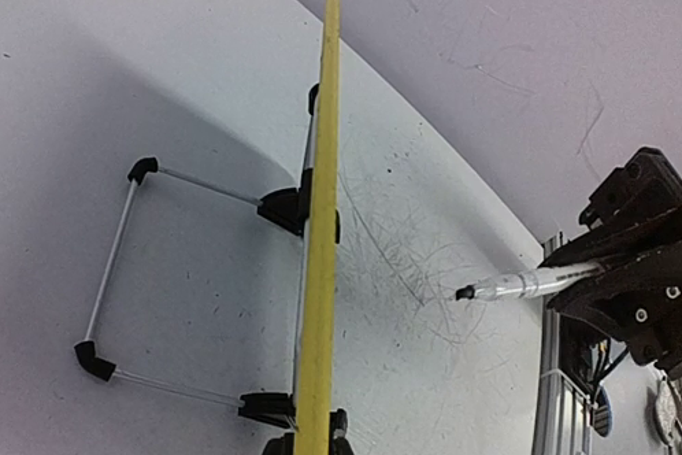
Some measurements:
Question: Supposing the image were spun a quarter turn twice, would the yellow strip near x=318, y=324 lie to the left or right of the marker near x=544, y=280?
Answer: right

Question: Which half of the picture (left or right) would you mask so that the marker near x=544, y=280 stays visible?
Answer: left

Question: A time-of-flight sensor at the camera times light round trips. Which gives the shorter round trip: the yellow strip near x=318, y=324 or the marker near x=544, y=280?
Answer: the yellow strip

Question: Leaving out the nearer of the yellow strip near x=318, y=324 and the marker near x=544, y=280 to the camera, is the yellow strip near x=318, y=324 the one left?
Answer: no

